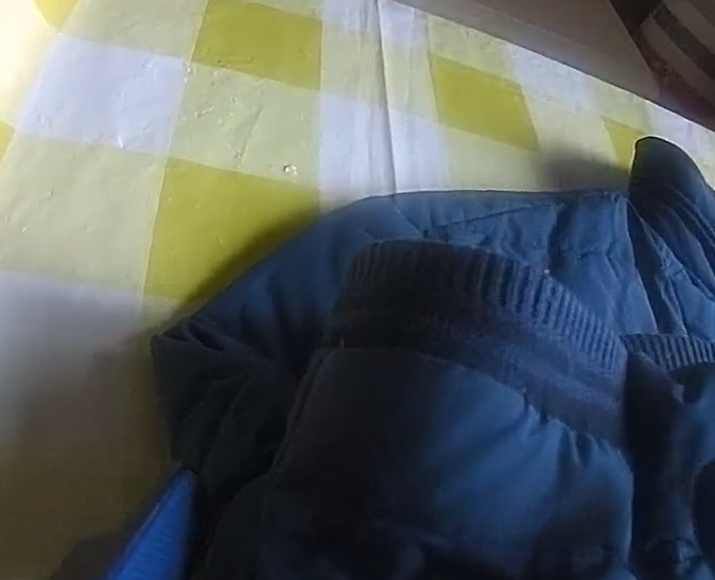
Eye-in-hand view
the blue puffer jacket at (507, 550) further than 20 cm from cam -> no
Estimate the camera's range to point (439, 425). Give it in cm. -> 11.2 cm
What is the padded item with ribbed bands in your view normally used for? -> It is normally worn to keep a person warm.
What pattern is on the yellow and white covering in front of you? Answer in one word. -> Checkered
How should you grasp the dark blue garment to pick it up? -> Pinch a fold of the fabric firmly and lift it slowly so that it doesn't slip or snag.
